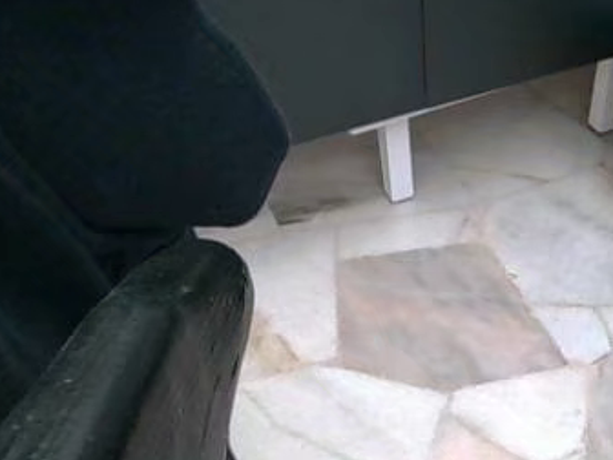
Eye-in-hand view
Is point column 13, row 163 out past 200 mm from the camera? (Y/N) N
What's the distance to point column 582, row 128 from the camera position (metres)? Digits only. 1.182
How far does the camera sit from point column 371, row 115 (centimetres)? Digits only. 94.0
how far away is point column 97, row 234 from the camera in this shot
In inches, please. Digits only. 4.8
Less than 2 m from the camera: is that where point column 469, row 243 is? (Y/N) Y
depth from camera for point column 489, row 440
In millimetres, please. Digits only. 813
